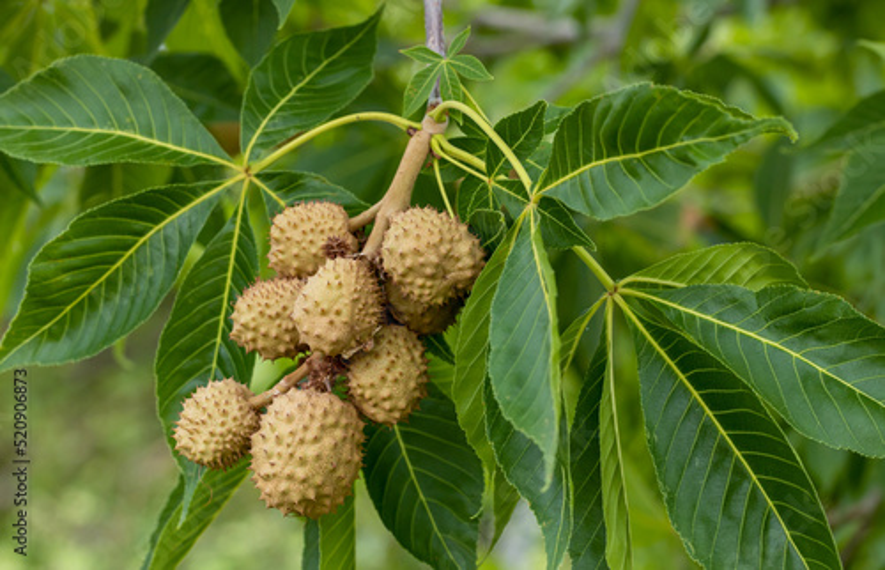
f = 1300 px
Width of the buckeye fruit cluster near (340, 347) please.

6.1 cm.

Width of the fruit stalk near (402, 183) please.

0.7 cm.

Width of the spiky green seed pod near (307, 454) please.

3.5 cm.

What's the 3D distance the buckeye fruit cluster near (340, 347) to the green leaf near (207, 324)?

6.2 cm.

